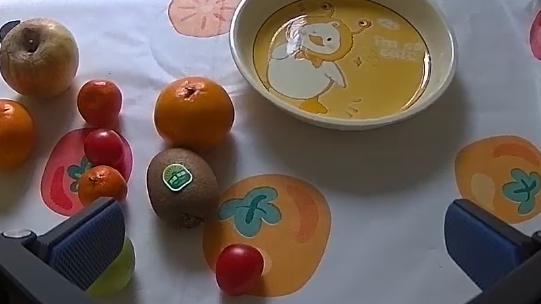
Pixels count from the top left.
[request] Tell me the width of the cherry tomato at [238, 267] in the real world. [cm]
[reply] 3.1cm.
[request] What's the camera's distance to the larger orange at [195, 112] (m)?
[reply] 0.363m.
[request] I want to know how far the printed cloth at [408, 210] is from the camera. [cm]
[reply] 36.0cm.
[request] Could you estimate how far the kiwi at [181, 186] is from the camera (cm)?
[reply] 33.0cm.
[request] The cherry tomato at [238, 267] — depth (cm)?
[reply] 30.7cm.
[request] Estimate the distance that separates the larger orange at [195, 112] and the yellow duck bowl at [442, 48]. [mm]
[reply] 225mm.
